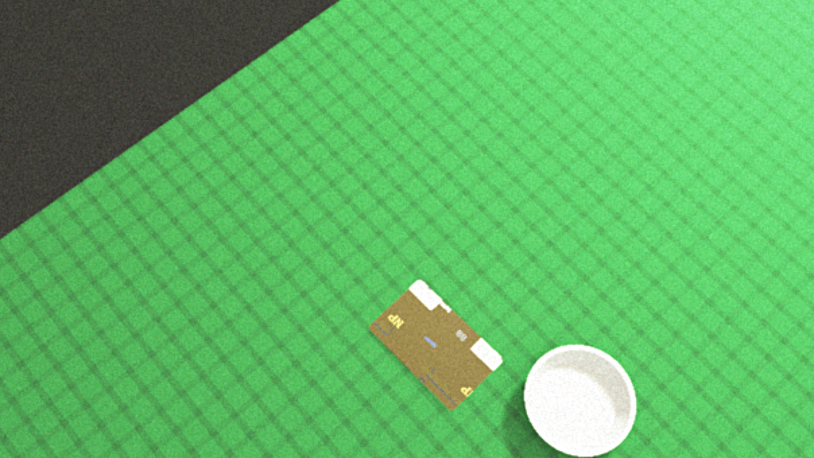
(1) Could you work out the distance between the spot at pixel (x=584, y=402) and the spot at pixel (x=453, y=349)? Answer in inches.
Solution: 4 inches
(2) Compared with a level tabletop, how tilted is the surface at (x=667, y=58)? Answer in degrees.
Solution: 0 degrees
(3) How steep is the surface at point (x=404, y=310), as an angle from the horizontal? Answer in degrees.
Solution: 0 degrees
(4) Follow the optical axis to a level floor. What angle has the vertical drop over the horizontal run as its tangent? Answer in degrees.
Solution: 67 degrees
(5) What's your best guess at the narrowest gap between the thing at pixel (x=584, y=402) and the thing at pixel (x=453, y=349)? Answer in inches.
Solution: 1 inch
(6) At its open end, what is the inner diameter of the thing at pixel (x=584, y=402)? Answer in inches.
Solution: 3 inches
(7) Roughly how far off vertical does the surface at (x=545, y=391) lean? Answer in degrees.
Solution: 90 degrees
